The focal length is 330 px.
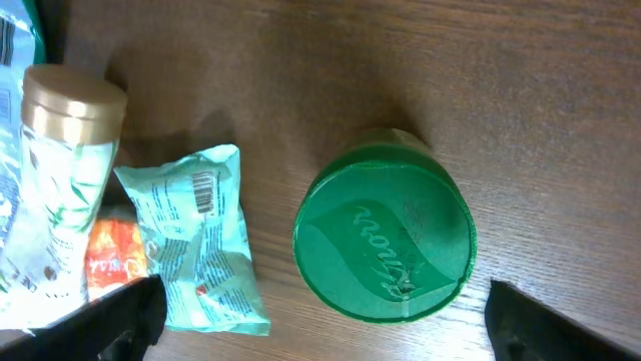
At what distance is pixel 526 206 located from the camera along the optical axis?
187 millimetres

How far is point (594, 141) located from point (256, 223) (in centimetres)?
20.1

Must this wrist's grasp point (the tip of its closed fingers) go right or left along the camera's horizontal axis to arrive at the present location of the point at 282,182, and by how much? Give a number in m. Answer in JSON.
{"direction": "left", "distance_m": 0.022}

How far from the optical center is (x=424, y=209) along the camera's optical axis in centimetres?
11.2

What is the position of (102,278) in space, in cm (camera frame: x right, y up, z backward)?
(-15.1, -7.0, -22.7)

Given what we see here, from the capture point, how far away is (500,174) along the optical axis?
185 mm

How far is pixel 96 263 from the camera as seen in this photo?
22.3 centimetres

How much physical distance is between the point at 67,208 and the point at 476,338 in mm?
272

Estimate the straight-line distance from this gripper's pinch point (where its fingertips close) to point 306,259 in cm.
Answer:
3.0

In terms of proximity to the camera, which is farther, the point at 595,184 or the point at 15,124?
the point at 15,124

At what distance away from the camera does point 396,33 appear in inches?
6.85

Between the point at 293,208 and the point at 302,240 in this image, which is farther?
the point at 293,208

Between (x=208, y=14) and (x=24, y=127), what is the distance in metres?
0.119

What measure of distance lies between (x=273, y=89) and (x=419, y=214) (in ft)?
0.396

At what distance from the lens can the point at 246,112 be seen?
20.1 cm

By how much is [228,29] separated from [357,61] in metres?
0.077

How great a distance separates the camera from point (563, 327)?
0.067 meters

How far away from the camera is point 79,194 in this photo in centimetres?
19.1

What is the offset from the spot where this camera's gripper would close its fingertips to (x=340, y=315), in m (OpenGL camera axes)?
(0.016, -0.062, -0.136)

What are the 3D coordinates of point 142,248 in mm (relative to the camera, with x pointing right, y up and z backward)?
(-115, -45, -213)

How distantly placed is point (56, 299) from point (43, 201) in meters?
0.079

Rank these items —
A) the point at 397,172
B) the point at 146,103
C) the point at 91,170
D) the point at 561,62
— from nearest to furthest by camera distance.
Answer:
the point at 397,172, the point at 561,62, the point at 91,170, the point at 146,103

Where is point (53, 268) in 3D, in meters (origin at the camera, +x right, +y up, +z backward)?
(-0.177, -0.060, -0.216)

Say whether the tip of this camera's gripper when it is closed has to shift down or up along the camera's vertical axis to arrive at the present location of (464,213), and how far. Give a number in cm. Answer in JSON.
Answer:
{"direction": "up", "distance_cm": 2.3}

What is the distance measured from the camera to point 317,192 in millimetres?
116

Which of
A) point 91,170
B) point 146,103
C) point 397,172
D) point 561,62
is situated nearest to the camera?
point 397,172
